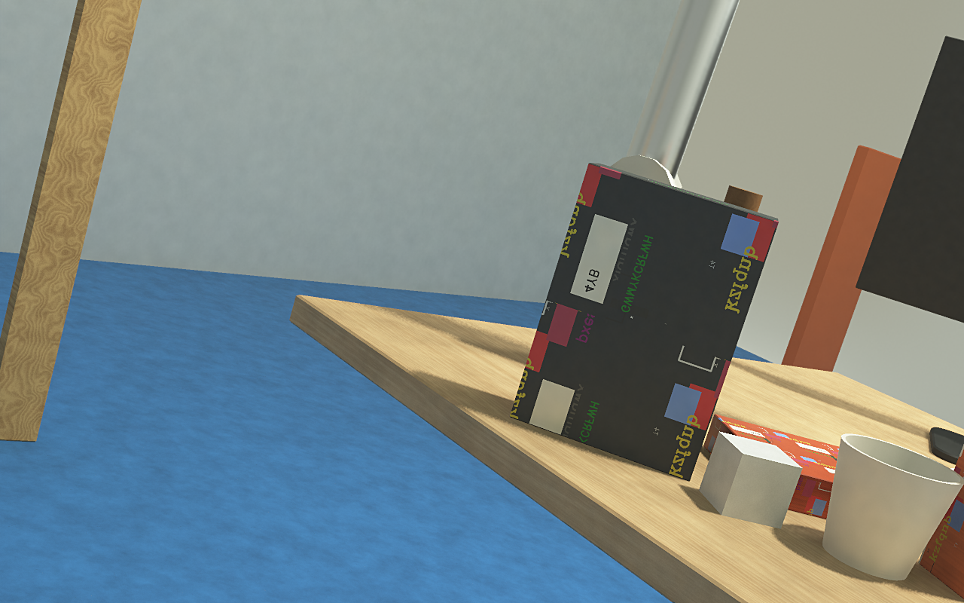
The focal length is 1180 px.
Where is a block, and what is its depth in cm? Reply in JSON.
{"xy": [750, 480], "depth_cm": 87.7}
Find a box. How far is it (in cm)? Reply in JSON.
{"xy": [642, 319], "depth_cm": 93.8}
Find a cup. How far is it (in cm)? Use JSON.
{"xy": [885, 506], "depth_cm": 83.0}
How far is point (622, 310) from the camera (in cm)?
94.1
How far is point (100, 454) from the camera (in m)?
2.498
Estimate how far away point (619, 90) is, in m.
6.002
